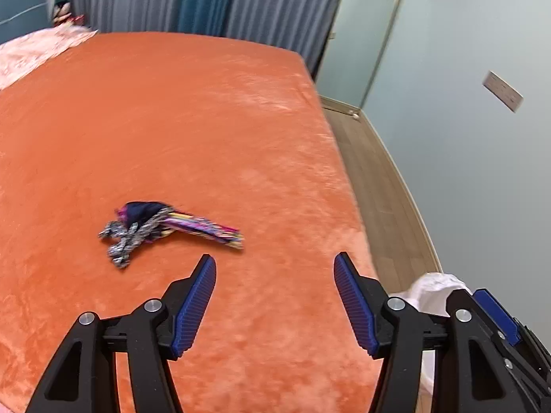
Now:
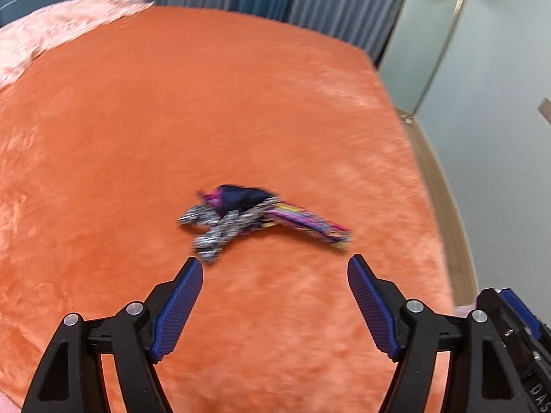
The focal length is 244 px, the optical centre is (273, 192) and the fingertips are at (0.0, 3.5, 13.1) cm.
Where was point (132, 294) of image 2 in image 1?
[68, 297]
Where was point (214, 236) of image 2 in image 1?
[121, 245]
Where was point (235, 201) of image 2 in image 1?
[137, 214]
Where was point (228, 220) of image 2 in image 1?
[132, 231]
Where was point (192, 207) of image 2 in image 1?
[109, 223]
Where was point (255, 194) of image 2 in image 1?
[153, 206]
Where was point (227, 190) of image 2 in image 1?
[132, 206]
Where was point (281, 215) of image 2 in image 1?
[175, 223]
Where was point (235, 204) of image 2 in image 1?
[137, 217]
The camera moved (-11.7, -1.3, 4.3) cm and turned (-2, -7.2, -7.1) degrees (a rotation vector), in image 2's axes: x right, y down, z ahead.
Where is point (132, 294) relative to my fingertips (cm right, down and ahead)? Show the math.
In image 1: (68, 297)
Lens distortion: too large to triangulate
Estimated depth: about 23.5 cm
Right of the camera: about -16.7 cm
Down from the camera: about 12.0 cm
Offset = (right, down, depth) - fingertips = (-16.7, 12.0, 23.5) - (0.0, 3.5, 13.1) = (-16.7, 8.5, 10.4) cm
If I closed now, would that point be between the fingertips? no
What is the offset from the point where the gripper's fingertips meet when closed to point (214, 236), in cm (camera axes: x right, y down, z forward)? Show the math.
In image 1: (121, 245)
Lens distortion: too large to triangulate
Estimated depth: about 28.4 cm
Right of the camera: about -7.1 cm
Down from the camera: about 5.2 cm
Offset = (right, down, depth) - fingertips = (-7.1, 5.2, 28.4) - (0.0, 3.5, 13.1) = (-7.1, 1.7, 15.3) cm
If I closed now, would that point be between the fingertips? no
